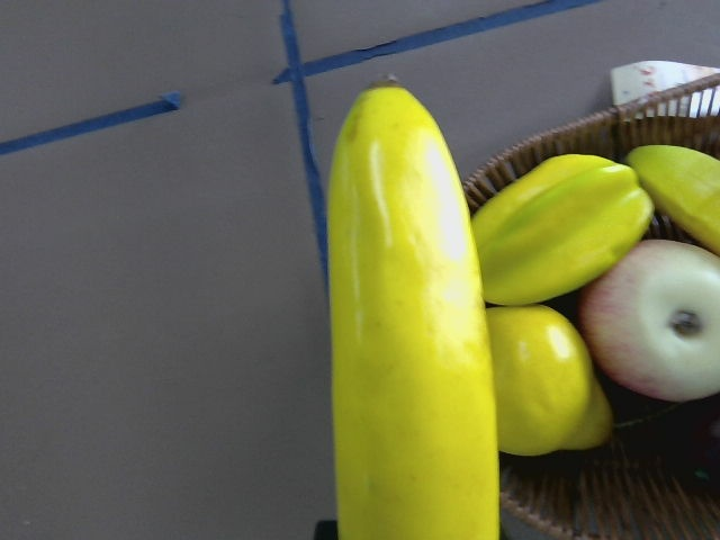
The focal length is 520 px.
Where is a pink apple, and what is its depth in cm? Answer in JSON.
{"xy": [648, 314], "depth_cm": 24.0}
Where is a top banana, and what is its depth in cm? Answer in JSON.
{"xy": [413, 399], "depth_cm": 11.5}
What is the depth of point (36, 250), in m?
0.391
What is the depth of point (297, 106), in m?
0.366
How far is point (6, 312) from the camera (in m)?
0.391
